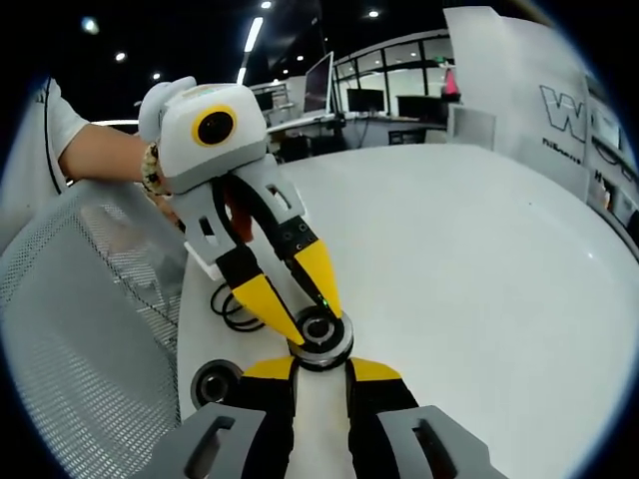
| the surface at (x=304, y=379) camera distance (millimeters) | 115 |
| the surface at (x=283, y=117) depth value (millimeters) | 3669 |
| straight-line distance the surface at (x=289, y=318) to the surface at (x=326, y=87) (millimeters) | 710 |
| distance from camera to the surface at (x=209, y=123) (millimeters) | 91 |
